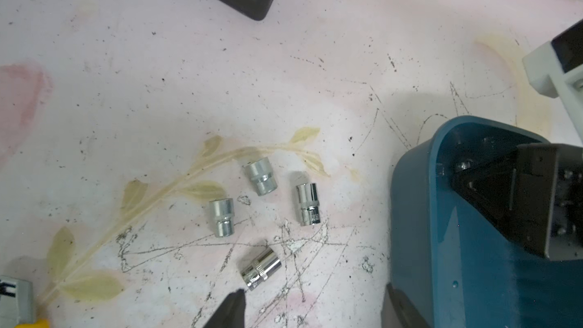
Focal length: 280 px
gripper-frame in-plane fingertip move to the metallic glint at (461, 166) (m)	0.14 to the right; 0.04 down
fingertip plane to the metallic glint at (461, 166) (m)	0.16
